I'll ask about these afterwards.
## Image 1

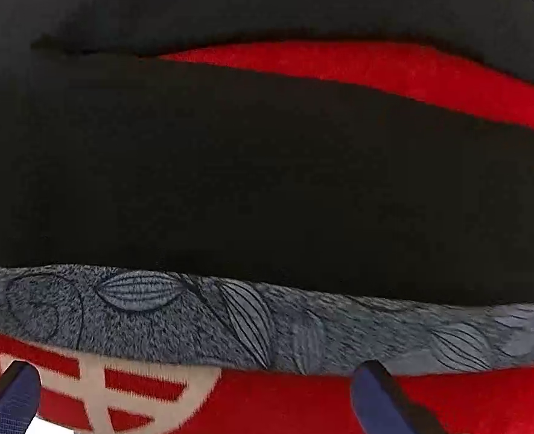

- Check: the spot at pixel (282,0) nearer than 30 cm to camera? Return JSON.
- {"result": true}
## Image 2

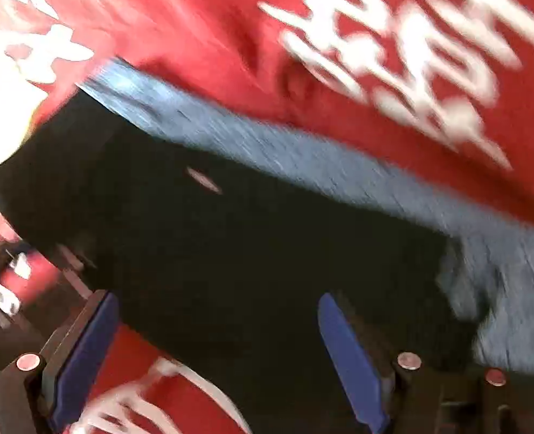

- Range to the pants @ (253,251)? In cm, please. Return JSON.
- {"result_cm": 22}
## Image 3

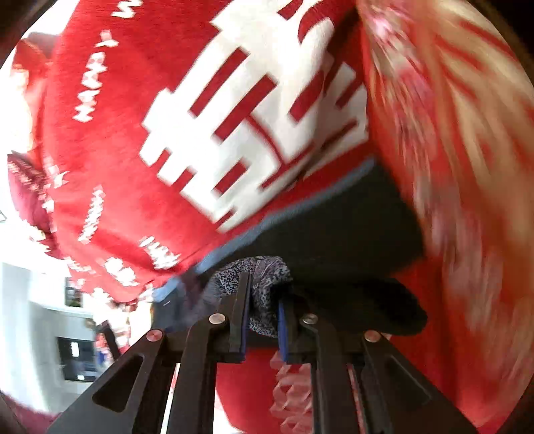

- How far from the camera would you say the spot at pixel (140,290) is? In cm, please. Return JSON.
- {"result_cm": 80}
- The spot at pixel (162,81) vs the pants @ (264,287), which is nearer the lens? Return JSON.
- {"result": "pants @ (264,287)"}
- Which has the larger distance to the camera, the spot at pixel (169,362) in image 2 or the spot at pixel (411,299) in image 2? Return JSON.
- {"result": "spot at pixel (169,362) in image 2"}
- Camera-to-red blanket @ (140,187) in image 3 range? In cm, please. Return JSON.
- {"result_cm": 33}
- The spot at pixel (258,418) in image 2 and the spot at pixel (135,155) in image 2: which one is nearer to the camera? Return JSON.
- {"result": "spot at pixel (258,418) in image 2"}
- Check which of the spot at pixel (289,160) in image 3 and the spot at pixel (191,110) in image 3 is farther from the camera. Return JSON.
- {"result": "spot at pixel (289,160) in image 3"}
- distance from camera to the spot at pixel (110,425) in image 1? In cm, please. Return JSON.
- {"result_cm": 18}
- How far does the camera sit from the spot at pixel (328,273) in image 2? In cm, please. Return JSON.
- {"result_cm": 21}
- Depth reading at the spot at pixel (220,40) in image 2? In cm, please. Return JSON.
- {"result_cm": 22}
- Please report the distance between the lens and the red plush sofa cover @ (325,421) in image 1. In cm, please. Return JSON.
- {"result_cm": 17}
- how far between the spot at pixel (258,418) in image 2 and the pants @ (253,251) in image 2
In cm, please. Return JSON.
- {"result_cm": 11}
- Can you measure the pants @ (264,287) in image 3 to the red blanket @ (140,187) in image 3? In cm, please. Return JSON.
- {"result_cm": 34}
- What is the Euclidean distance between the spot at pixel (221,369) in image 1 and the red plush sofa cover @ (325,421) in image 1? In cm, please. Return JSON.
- {"result_cm": 6}
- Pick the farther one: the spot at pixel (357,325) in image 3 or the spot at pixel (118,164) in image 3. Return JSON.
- {"result": "spot at pixel (118,164) in image 3"}
